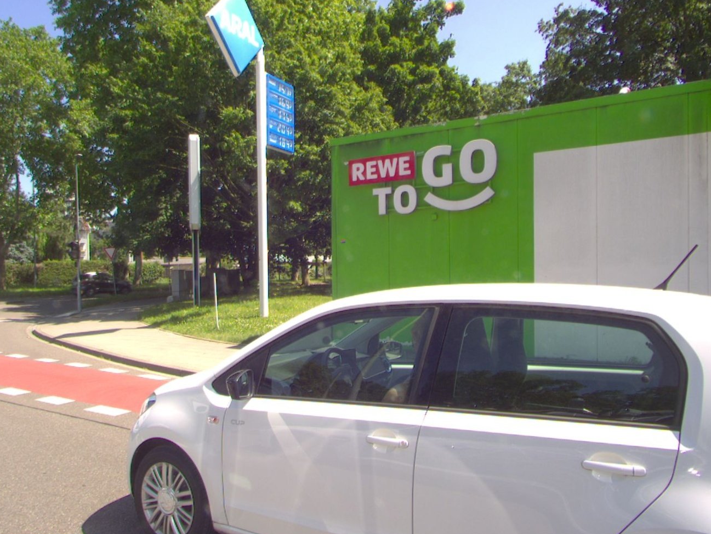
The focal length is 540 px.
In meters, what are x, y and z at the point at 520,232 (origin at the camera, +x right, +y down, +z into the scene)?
(2.58, -0.51, 8.78)

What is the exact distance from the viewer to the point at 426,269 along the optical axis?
31.1 ft

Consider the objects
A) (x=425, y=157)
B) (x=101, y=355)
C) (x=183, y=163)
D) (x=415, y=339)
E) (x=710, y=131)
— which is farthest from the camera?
(x=183, y=163)

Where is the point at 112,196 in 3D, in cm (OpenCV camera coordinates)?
(-2191, -613, 4671)

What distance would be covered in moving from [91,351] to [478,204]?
7.91 m

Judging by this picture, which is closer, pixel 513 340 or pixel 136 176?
pixel 513 340

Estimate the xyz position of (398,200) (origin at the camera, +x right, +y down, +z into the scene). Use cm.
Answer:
(75, -114, 961)

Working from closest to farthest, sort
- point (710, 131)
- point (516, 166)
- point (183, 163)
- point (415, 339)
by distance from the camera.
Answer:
point (415, 339), point (710, 131), point (516, 166), point (183, 163)

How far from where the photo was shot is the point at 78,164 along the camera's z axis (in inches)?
1888

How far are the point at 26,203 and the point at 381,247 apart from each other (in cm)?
4175

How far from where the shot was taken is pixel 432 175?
9.33m

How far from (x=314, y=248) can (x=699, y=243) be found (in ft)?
77.0

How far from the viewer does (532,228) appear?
871cm

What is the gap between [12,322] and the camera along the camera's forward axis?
1789cm

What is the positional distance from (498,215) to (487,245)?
19.1 inches

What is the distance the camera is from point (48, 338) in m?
12.9

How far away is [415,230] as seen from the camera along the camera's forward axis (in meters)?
9.58

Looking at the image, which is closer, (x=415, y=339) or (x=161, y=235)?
(x=415, y=339)

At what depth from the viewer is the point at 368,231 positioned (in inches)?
394

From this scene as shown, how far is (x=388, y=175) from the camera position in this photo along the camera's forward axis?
9.68 meters

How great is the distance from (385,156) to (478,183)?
173 centimetres

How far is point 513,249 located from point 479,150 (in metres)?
1.64
